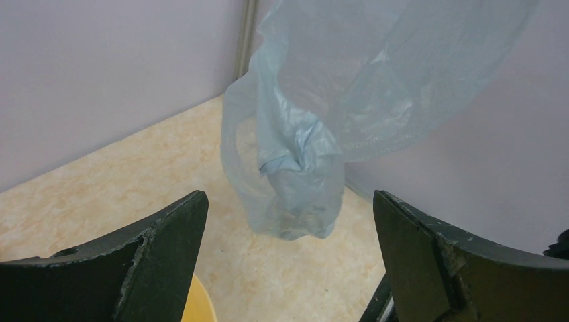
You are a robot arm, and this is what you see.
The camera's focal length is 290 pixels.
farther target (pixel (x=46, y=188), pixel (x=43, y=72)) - Pixel (x=46, y=188).
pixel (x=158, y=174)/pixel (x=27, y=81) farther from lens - Pixel (x=158, y=174).
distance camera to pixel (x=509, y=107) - 56cm.
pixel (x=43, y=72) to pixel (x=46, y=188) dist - 25cm.
